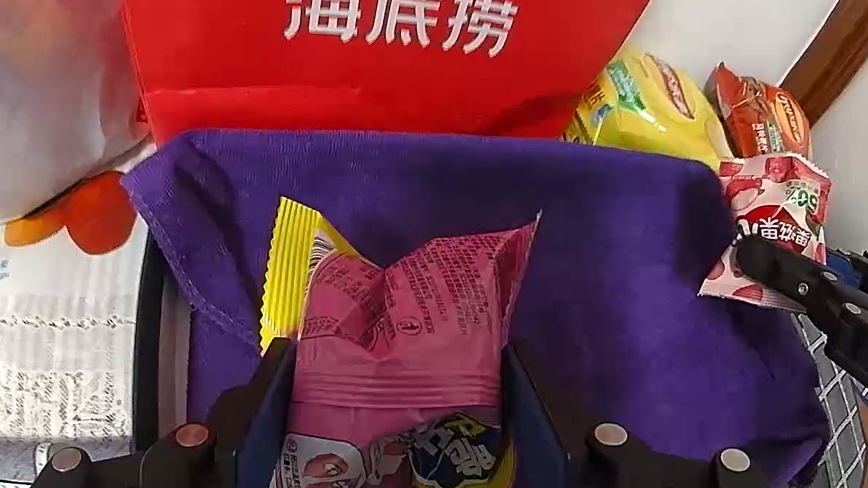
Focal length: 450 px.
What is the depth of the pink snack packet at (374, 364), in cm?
10.2
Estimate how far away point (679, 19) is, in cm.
30.8
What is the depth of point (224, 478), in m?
0.063
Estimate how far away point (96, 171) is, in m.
0.193
